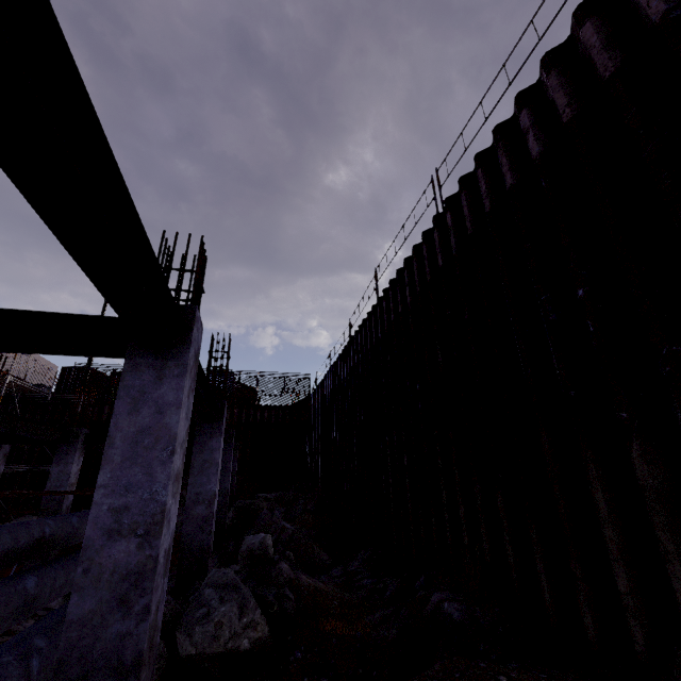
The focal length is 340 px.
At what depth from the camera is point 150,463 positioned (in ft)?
10.5

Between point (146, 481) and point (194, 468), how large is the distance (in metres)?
5.02

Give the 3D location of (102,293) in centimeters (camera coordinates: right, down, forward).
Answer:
(-180, -36, 258)

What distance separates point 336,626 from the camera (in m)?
5.09

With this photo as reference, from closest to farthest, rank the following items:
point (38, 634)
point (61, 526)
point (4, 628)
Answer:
point (38, 634)
point (4, 628)
point (61, 526)

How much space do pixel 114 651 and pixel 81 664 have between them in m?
0.22

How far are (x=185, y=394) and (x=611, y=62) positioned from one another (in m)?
5.63

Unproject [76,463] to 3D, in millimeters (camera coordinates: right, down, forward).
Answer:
(-8882, 4128, 11438)

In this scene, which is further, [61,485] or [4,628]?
[61,485]

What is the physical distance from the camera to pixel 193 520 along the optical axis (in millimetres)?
7277

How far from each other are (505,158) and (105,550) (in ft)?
21.8

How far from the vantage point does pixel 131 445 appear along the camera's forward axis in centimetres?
321

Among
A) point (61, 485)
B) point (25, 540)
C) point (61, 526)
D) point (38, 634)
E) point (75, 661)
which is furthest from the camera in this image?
point (61, 485)

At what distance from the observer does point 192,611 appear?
425 cm

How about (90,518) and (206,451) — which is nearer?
(90,518)

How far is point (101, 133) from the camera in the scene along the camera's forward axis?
5.85 ft

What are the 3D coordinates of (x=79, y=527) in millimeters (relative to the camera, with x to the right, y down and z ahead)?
(-5874, 4199, 7656)

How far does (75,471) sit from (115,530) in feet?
37.1

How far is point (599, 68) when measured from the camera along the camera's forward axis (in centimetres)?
365

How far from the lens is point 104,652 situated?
265 centimetres

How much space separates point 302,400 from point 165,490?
24077 millimetres

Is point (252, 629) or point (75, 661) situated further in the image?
point (252, 629)

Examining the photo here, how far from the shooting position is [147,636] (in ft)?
9.09
